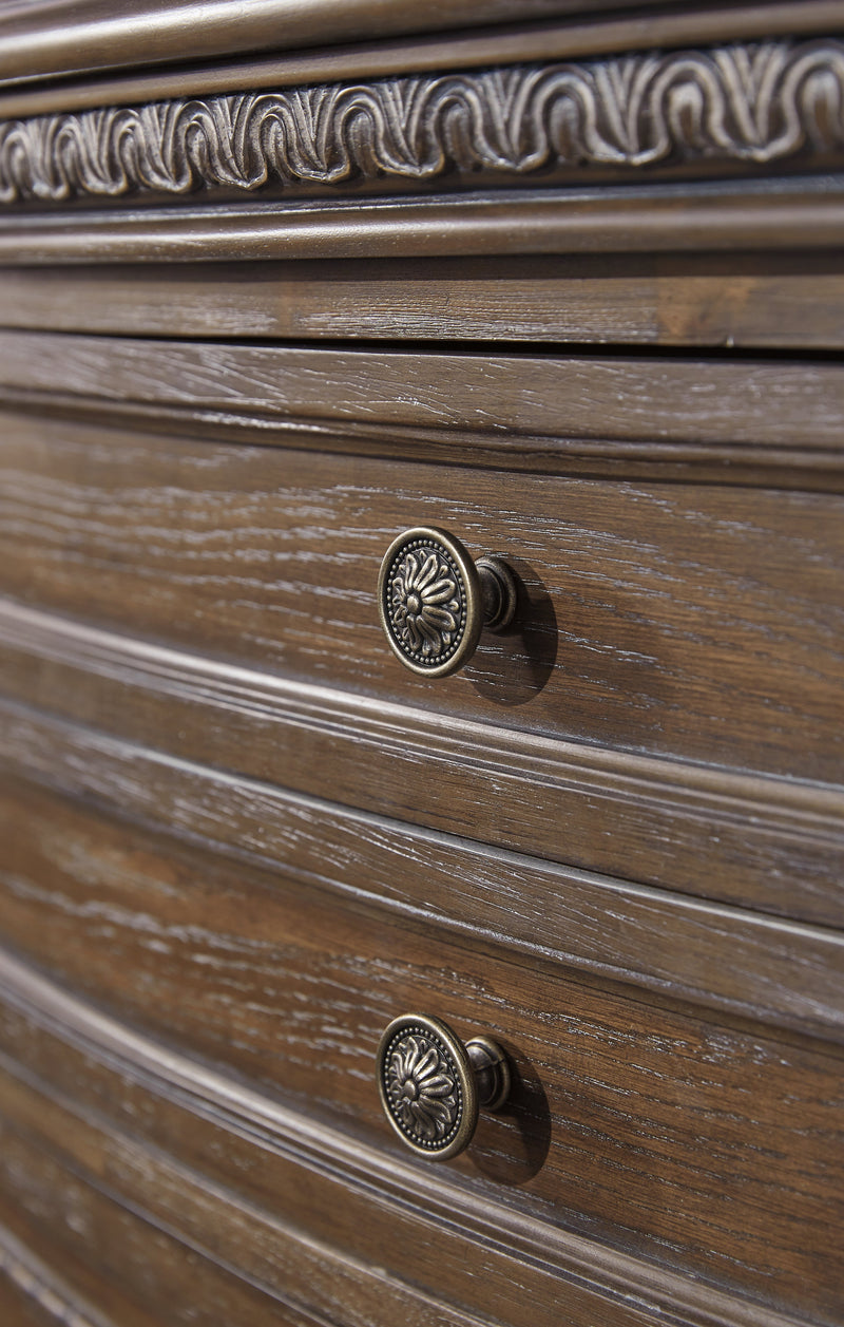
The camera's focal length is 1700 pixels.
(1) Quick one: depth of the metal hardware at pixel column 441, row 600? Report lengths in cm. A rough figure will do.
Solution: 37 cm
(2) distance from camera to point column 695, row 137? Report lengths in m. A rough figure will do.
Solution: 0.32 m
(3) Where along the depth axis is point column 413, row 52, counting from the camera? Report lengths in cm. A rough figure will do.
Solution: 35 cm
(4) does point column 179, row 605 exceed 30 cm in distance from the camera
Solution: Yes
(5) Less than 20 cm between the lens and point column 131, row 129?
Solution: No
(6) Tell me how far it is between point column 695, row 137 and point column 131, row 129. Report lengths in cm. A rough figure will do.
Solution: 16 cm
